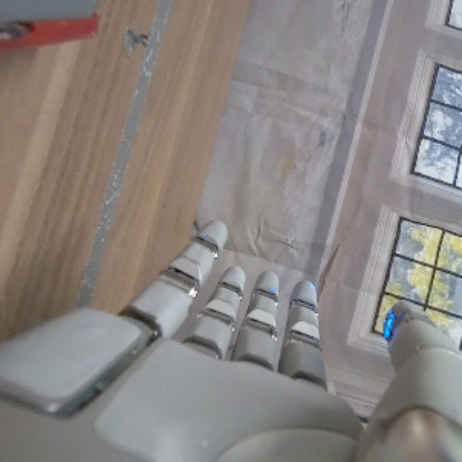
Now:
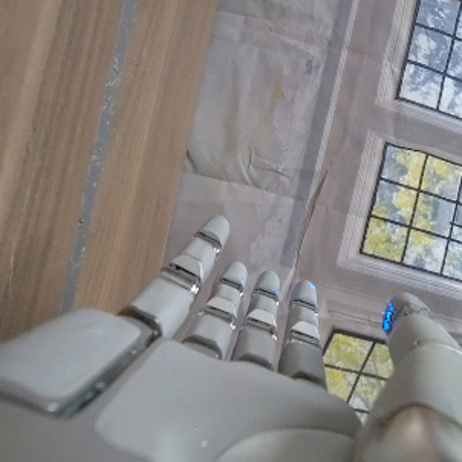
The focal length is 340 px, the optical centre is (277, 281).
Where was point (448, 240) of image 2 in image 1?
out of view
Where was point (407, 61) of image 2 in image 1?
[422, 137]
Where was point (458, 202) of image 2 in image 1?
out of view
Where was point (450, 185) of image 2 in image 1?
out of view
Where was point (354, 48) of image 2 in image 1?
[368, 121]
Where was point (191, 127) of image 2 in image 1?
[200, 197]
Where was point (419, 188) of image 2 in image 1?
[436, 266]
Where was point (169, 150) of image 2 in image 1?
[174, 230]
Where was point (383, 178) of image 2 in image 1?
[397, 254]
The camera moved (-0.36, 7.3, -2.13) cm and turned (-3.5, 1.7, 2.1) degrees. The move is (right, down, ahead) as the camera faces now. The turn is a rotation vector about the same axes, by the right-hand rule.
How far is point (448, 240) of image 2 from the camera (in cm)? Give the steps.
Same point in image 1: out of view, so can't triangulate
Depth ≈ 54.0 cm
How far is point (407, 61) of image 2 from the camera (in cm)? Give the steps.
Same point in image 1: (422, 137)
Lens distortion: small, but non-square pixels can throw off triangulation
Depth ≈ 52.6 cm
